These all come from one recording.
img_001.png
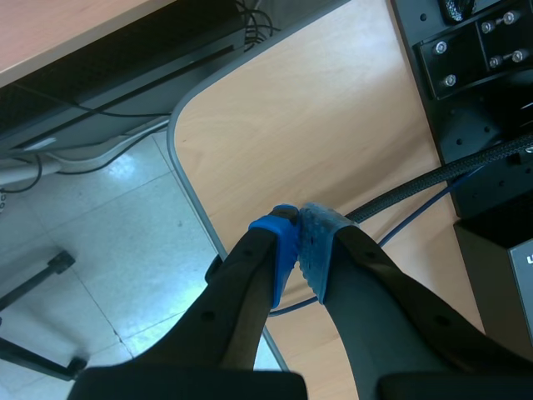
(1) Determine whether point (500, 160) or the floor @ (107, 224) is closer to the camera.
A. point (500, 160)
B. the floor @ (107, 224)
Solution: A.
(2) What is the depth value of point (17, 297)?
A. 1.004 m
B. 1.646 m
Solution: A.
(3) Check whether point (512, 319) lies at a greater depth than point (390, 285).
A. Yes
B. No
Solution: A.
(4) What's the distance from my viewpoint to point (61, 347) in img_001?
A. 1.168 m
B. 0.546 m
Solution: A.
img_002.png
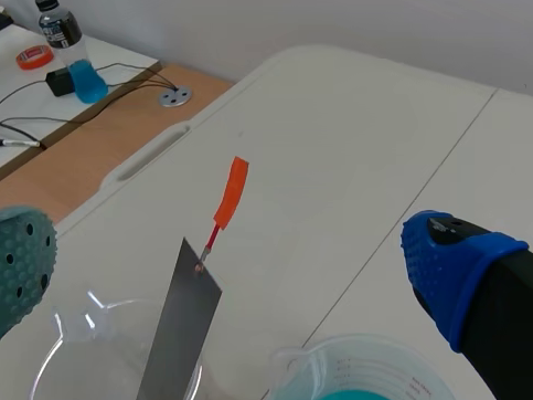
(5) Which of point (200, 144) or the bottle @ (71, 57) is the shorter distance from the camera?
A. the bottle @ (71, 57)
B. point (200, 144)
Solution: B.
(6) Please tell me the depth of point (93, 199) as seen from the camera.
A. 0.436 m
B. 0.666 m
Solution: A.
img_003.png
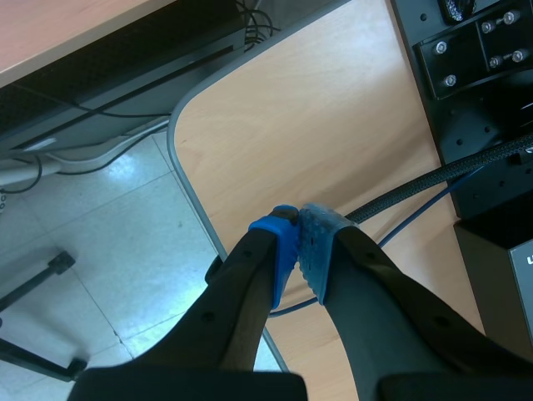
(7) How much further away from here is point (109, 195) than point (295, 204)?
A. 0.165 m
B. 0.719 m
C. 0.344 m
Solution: B.
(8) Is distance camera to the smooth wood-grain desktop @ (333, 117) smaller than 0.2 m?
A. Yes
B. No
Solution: B.
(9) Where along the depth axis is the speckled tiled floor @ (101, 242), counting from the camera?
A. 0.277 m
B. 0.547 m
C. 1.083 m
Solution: C.
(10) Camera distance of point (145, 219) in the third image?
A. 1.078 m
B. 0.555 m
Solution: A.
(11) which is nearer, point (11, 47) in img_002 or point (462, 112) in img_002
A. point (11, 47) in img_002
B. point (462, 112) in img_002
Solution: B.
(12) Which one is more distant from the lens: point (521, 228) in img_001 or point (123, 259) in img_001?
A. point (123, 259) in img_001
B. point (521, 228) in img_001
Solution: A.
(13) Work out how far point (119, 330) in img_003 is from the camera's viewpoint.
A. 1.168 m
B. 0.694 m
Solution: A.
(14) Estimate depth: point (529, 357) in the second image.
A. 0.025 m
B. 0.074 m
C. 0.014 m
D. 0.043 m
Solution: B.
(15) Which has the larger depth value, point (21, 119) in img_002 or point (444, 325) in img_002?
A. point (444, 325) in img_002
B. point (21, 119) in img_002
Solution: B.
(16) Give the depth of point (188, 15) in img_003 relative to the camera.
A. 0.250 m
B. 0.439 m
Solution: B.
